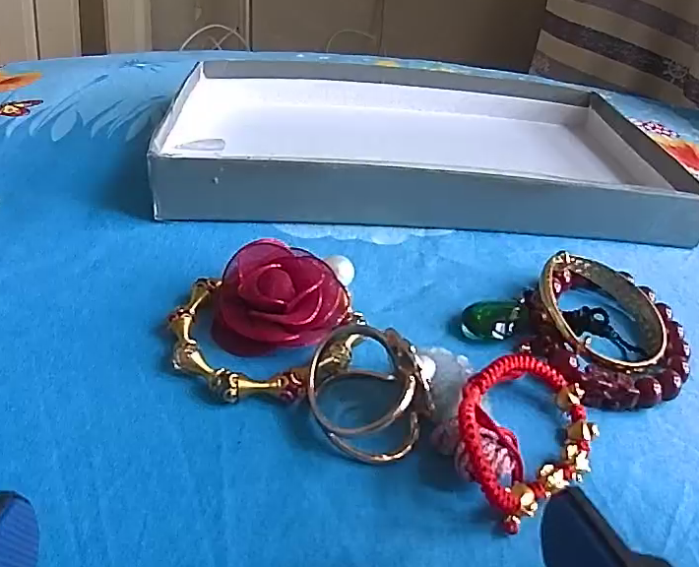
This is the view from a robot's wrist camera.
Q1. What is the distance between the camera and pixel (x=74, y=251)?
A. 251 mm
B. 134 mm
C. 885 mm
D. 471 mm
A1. A

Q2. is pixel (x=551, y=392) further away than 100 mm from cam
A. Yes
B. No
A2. A

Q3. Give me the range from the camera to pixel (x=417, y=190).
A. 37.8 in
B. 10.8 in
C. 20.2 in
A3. B

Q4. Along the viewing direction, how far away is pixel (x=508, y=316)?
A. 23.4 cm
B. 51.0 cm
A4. A

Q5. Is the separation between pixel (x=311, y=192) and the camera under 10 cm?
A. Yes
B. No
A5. B

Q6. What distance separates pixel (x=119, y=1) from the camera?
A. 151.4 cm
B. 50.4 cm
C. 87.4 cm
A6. C

